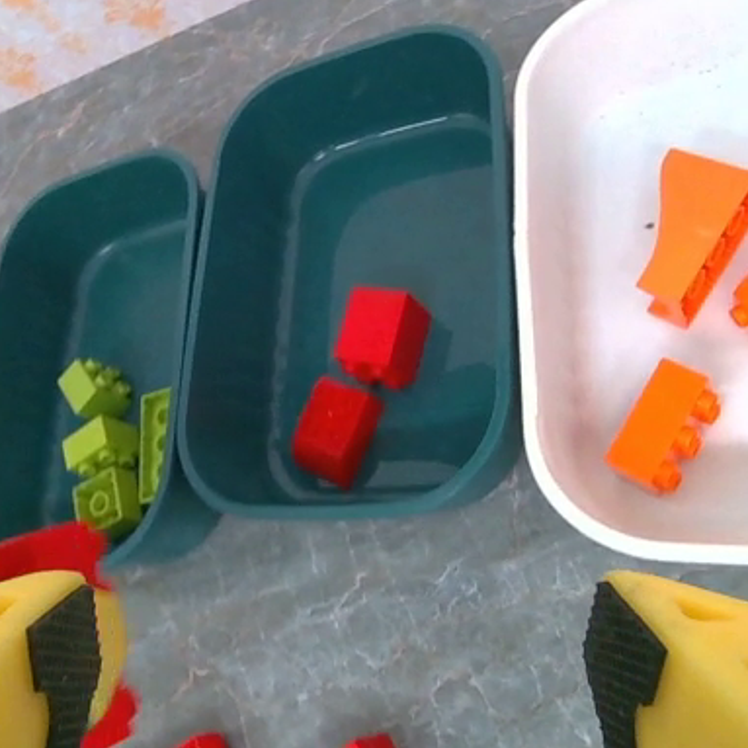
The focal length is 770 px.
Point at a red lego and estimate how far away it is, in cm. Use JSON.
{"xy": [379, 346], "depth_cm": 36.5}
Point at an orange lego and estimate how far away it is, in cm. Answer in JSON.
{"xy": [709, 198], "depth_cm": 31.3}
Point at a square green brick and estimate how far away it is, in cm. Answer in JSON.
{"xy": [106, 500], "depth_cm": 42.8}
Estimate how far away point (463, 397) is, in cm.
36.9
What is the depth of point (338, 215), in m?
0.448
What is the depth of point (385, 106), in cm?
43.4
